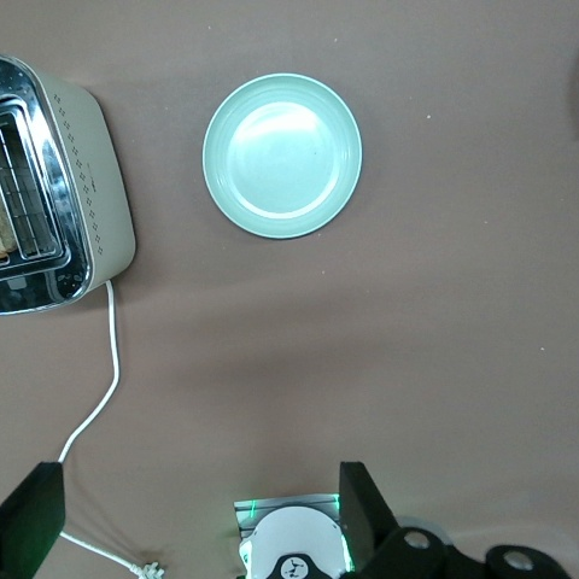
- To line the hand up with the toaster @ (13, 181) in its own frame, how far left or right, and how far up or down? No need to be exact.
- You'd move 21 centimeters left and 15 centimeters up.
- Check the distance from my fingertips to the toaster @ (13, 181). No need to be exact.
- I estimate 41 centimeters.
